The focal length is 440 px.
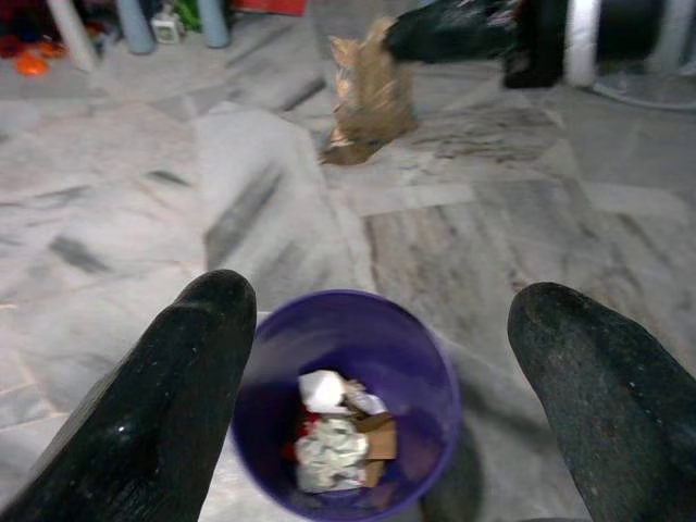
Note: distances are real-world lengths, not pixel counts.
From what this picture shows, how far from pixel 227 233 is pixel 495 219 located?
2.143 feet

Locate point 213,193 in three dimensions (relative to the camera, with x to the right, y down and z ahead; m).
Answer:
(-0.335, -0.173, 1.065)

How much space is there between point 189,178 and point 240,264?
295 mm

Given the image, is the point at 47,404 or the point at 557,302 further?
the point at 47,404

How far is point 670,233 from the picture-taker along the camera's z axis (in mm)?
1143

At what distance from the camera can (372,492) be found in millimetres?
642

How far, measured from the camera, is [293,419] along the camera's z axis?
739 millimetres

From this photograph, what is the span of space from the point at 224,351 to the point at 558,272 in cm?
107.9

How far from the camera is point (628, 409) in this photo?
6.4cm

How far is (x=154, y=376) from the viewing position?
0.061m

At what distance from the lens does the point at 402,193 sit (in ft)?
3.668

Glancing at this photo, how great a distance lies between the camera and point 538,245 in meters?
1.073

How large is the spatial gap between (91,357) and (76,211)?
37.2 centimetres

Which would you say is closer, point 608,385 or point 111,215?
point 608,385

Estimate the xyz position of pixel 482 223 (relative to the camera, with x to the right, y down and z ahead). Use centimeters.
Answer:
(32.4, -10.2, 109.2)

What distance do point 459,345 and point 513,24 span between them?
0.770 m

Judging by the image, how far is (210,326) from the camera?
73mm

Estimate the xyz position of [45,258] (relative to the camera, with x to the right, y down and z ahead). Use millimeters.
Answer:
(-656, -14, 936)

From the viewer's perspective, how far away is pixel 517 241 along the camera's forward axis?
1072 millimetres

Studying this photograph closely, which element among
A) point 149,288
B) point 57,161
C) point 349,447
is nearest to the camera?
point 349,447

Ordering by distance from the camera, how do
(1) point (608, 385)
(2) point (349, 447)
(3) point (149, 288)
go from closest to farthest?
(1) point (608, 385), (2) point (349, 447), (3) point (149, 288)

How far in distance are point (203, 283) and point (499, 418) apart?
0.846 meters

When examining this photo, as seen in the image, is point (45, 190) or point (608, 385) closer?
point (608, 385)
